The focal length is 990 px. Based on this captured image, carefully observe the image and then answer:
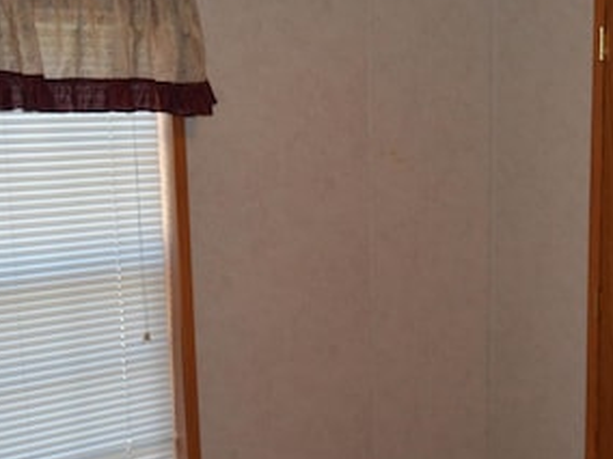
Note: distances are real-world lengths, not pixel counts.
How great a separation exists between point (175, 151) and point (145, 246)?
0.27 meters

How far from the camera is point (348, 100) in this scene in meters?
2.97

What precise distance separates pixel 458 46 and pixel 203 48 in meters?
0.94

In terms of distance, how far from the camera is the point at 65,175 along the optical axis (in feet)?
8.42

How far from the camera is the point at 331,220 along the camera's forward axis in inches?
117

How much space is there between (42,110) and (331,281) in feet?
3.23

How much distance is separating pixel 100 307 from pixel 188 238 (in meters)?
0.29

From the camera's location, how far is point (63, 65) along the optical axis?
2436 mm

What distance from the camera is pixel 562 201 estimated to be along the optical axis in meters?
3.06

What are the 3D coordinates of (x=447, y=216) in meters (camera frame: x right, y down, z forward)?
(0.46, -0.04, 3.22)

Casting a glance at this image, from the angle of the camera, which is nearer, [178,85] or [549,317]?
[178,85]

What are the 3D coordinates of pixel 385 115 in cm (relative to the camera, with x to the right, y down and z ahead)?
(24, -35, 305)

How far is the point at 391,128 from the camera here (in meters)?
3.07

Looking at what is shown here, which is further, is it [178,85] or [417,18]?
[417,18]

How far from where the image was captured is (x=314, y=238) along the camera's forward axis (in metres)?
2.93

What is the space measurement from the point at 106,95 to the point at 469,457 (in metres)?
1.75

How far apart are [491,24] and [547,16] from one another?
0.79 ft

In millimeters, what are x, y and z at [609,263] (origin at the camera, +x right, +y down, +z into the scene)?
(917, 101, 2908)

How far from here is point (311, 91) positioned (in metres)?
2.90

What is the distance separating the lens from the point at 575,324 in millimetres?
3036
